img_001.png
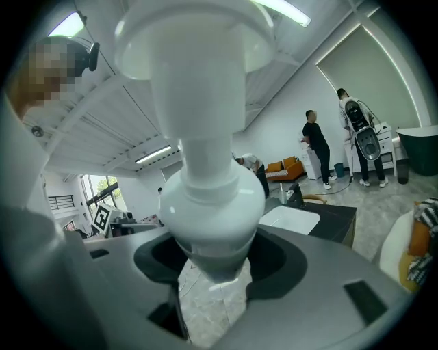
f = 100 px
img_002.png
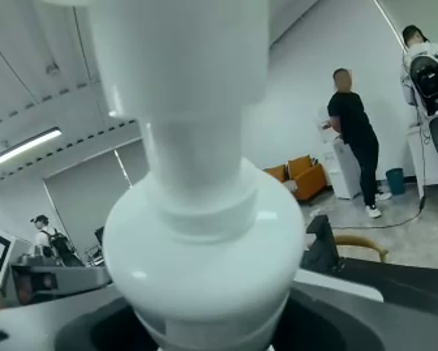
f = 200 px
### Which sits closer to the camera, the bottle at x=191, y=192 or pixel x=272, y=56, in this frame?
The bottle at x=191, y=192 is the nearer one.

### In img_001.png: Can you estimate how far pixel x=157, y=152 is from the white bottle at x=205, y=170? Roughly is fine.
That's roughly 3.1 m.

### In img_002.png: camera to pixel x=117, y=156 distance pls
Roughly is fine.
Approximately 4.1 m.

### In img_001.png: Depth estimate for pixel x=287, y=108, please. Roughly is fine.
Roughly 2.4 m from the viewpoint.

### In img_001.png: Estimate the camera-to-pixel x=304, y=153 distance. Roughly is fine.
Looks like 2.2 m.

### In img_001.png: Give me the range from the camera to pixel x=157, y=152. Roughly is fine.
Its depth is about 2.6 m.

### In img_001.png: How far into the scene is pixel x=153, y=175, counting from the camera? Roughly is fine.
Estimated at 4.2 m.

